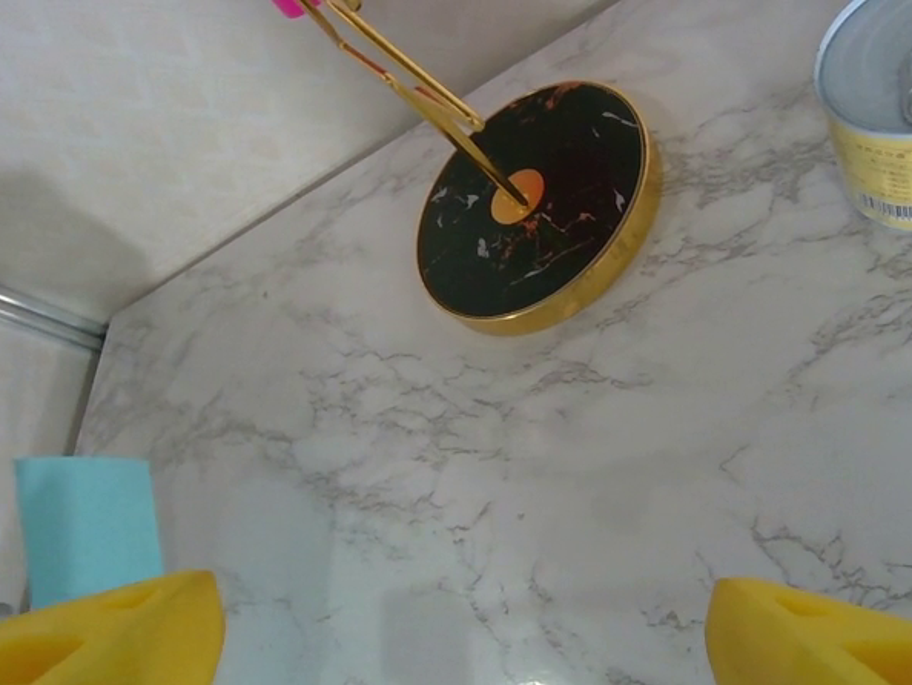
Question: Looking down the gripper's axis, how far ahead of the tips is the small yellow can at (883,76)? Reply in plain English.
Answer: That'd be 153 mm.

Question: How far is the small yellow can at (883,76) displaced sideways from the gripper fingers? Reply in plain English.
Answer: For the small yellow can at (883,76): 138 mm right.

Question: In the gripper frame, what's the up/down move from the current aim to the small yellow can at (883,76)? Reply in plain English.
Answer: I'd say 79 mm up.

